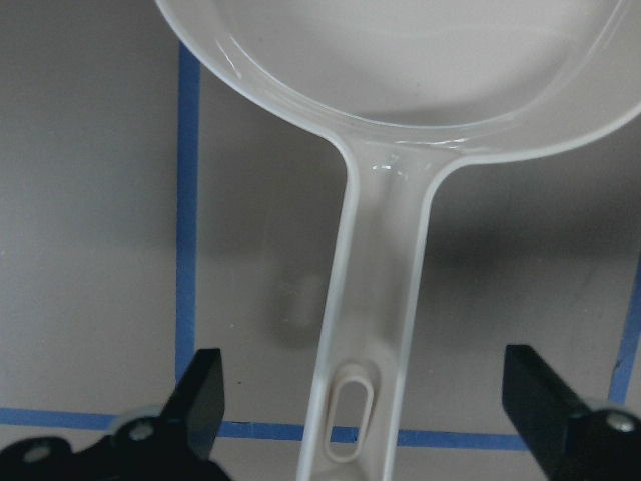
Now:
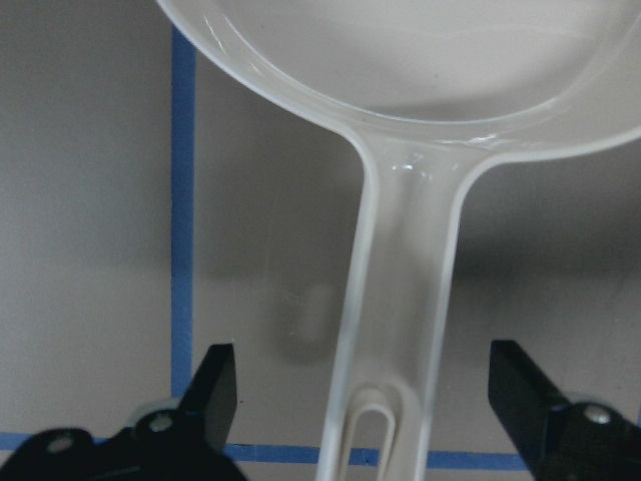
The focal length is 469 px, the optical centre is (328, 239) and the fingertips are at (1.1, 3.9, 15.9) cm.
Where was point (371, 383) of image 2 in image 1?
[352, 358]
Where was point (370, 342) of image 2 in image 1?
[352, 322]
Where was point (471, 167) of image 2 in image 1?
[440, 168]
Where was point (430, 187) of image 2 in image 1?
[405, 186]
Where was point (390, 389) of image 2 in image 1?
[369, 364]
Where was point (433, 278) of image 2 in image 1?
[407, 267]
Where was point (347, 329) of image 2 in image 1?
[330, 310]
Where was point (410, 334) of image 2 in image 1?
[388, 315]
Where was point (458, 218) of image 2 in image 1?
[428, 214]
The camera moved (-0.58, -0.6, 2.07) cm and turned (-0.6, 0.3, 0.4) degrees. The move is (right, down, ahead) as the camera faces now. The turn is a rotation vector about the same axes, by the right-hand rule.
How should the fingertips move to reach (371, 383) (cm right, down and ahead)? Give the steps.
In image 1: (352, 358)
Lens distortion: small
Without the rotation = (352, 358) rotated by (0.6, -0.3, -0.4) degrees = (350, 353)
Disparity in y = 353 - 383 = -30 px
Pixels from centre = 353 - 239 = 114 px
Depth = (focal length * move down - pixels from centre * move ahead) / disparity = (469 * (-0.6) - 114 * 2.07) / (-30) = (-281.4 - 235.98) / (-30) = -517.38 / (-30) = 17.2 cm
Right of the camera = (x - centre x) * depth / focal length = (371 - 328) * 17.2 / 469 = 1.6 cm
Down from the camera = (y - centre y) * depth / focal length = (383 - 239) * 17.2 / 469 = 5.3 cm
From the fingertips = (right, down, depth) - fingertips = (1.6, 5.3, 17.2) - (1.1, 3.9, 15.9) = (0.5, 1.4, 1.3) cm
Between the fingers? maybe
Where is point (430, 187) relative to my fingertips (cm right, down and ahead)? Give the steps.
In image 1: (405, 186)
Lens distortion: small
Without the rotation = (405, 186) rotated by (0.6, -0.3, -0.4) degrees = (402, 181)
Disparity in x = 402 - 430 = -28 px
Pixels from centre = 402 - 328 = 74 px
Depth = (focal length * move right - pixels from centre * move ahead) / disparity = (469 * (-0.58) - 74 * 2.07) / (-28) = (-272.02 - 153.18) / (-28) = -425.2 / (-28) = 15.2 cm
Right of the camera = (x - centre x) * depth / focal length = (430 - 328) * 15.2 / 469 = 3.3 cm
Down from the camera = (y - centre y) * depth / focal length = (187 - 239) * 15.2 / 469 = -1.7 cm
From the fingertips = (right, down, depth) - fingertips = (3.3, -1.7, 15.2) - (1.1, 3.9, 15.9) = (2.2, -5.6, -0.7) cm
Between the fingers? no
